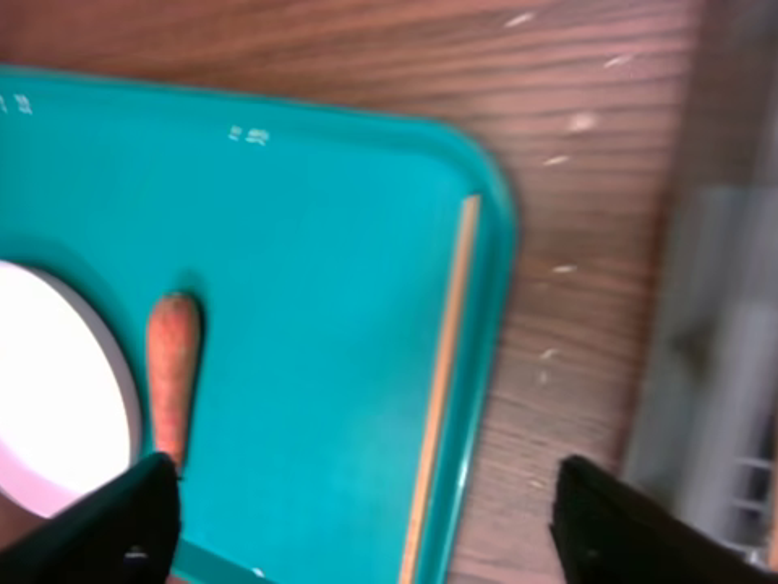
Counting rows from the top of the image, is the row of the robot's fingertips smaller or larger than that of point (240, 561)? smaller
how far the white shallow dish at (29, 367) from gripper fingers 370 mm
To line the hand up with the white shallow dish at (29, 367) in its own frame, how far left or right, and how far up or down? left 242 mm, then down 135 mm
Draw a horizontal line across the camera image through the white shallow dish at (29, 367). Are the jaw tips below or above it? below
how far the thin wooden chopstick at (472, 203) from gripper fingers 164 mm
